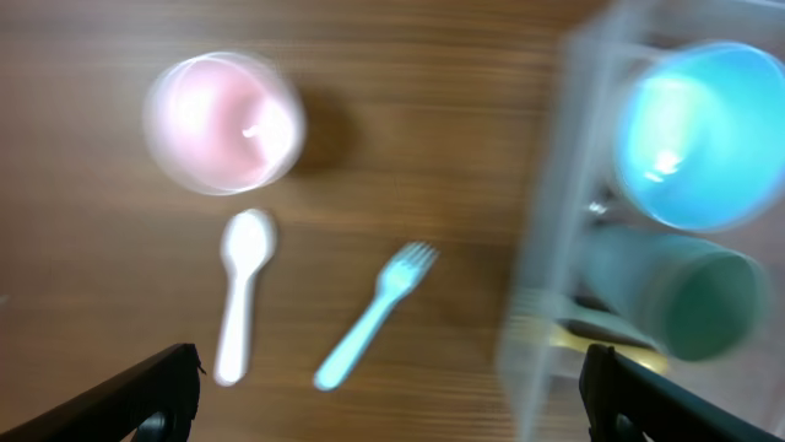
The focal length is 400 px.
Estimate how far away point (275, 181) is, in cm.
31.6
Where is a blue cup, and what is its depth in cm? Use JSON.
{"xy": [699, 154], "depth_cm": 30.3}
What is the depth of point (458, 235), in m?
0.332
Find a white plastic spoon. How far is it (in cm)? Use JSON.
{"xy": [249, 233], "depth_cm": 31.7}
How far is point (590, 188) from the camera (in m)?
0.326
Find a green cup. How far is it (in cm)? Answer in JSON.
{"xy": [682, 286], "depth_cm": 24.0}
